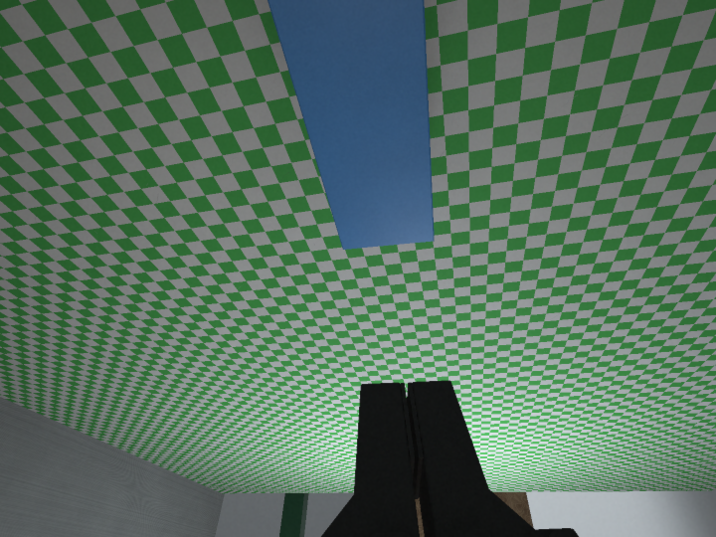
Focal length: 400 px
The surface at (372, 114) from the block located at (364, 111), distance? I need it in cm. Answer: around 0.3cm
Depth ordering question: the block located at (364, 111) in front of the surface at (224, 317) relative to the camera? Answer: yes
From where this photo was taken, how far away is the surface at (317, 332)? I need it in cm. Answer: around 35.8cm
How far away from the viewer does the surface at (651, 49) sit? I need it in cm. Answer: around 16.8cm
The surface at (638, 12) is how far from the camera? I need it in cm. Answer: around 15.7cm
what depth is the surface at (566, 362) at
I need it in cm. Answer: around 38.4cm
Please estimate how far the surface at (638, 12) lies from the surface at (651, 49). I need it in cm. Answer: around 1.9cm
